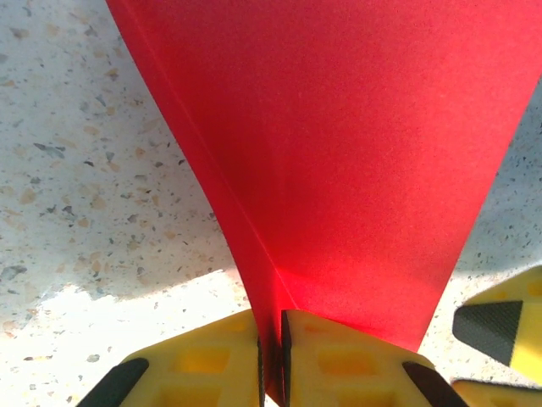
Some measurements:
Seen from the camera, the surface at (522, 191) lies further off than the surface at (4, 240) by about 6.5 centimeters.
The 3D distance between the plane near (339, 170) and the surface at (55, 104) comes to 7.5 centimeters.
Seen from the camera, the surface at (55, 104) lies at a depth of 8.1 centimeters.
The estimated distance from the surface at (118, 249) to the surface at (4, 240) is 2.8 centimeters.
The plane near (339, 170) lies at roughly 9.2 centimeters from the camera.
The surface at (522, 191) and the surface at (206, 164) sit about 14.8 centimeters from each other.
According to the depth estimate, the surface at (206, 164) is 9.0 centimeters from the camera.
